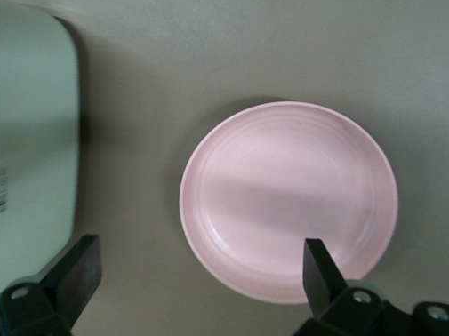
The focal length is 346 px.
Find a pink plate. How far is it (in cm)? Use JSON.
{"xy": [287, 199], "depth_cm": 33.9}
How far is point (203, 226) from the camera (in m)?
0.34
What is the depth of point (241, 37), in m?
0.32
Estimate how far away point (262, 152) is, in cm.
33.2
